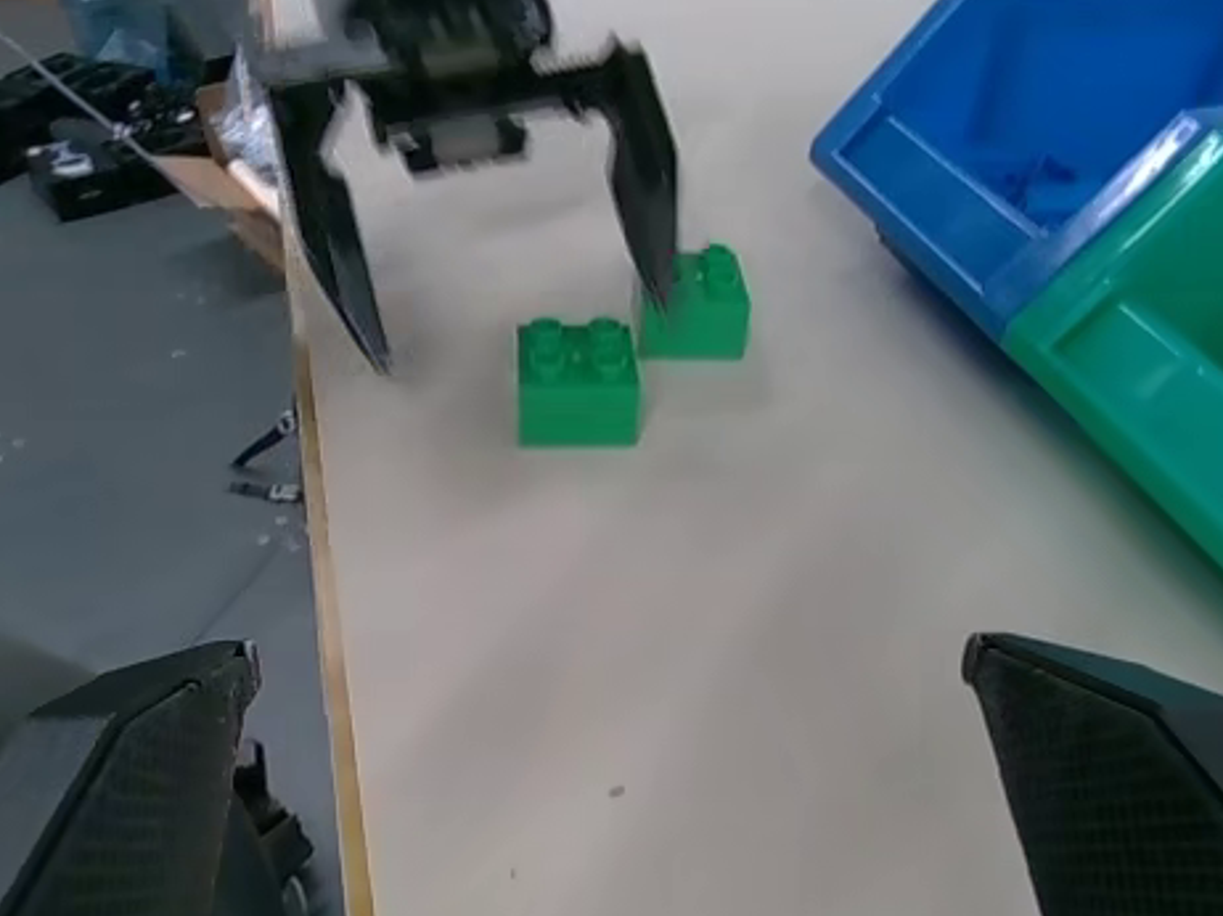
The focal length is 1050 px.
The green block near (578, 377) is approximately 0.031 m in width.
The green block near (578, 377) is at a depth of 0.271 m.
